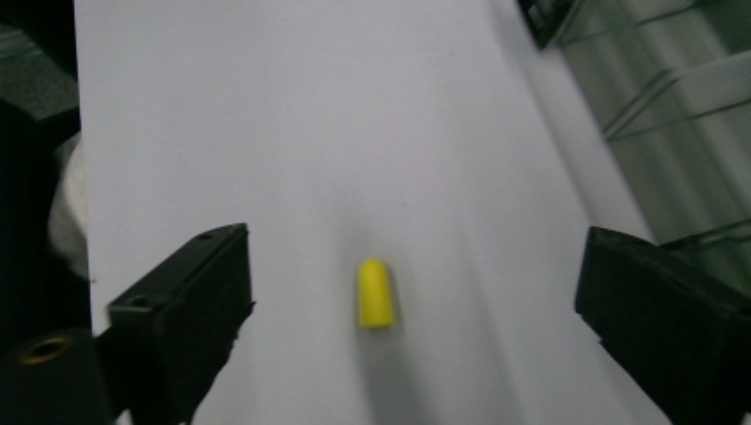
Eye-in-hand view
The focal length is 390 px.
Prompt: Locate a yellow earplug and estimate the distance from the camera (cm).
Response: (374, 293), 13.7cm

